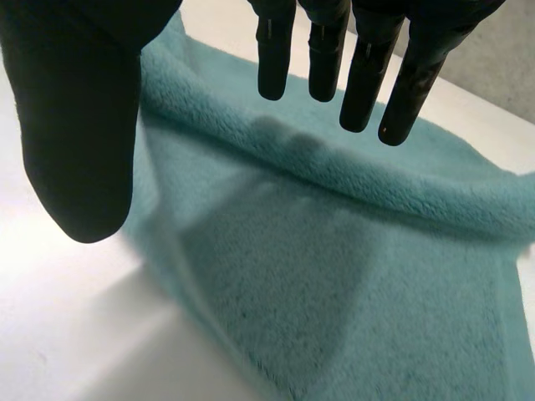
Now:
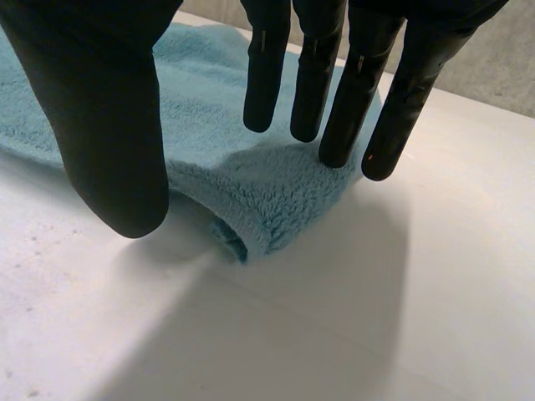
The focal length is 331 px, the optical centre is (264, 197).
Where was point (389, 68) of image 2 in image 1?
[467, 87]
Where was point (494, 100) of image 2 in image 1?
out of view
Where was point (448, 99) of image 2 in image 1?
[514, 126]
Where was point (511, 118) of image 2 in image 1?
out of view
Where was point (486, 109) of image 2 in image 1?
out of view
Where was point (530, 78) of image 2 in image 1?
out of view
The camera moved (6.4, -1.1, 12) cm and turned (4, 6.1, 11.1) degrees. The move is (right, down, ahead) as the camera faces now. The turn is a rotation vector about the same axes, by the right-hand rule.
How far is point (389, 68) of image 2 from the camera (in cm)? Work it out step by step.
In image 1: (467, 87)
Lens distortion: small
With the camera's turn undone = (467, 87) rotated by (-4, -6.1, -11.1) degrees = (397, 86)
Parallax in y = 86 - 68 = 18 px
Pixels from centre = 86 - 197 = -111 px
Depth = (focal length * move down - pixels from centre * move ahead) / parallax = (331 * (-1.1) - (-111) * 12) / 18 = (-364.1 - (-1332)) / 18 = 967.9 / 18 = 53.8 cm
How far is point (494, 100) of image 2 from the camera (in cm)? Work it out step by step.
In image 1: out of view, so can't triangulate
Estimated depth ~ 51.2 cm
